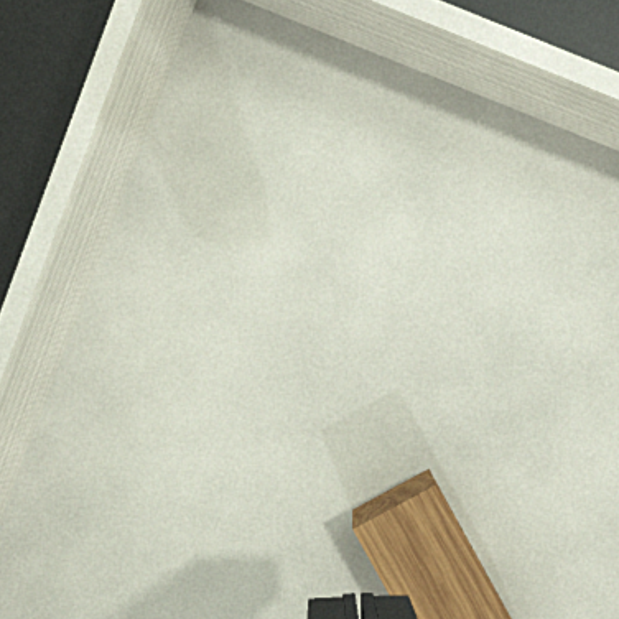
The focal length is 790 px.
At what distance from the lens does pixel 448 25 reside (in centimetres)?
15.4

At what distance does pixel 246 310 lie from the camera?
192mm

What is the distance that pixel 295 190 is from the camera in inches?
7.50

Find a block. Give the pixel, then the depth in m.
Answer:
(443,590), 0.178 m

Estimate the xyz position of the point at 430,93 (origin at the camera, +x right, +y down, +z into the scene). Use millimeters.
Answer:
(29, -51, 188)

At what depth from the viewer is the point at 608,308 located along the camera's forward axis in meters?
0.19

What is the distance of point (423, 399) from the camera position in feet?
0.63

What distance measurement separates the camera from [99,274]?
0.635 feet

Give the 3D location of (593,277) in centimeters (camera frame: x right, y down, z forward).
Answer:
(6.8, -0.8, 18.8)

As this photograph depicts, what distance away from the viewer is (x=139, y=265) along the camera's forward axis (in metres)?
0.19

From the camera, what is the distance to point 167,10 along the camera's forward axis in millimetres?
173

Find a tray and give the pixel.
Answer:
[331, 341]
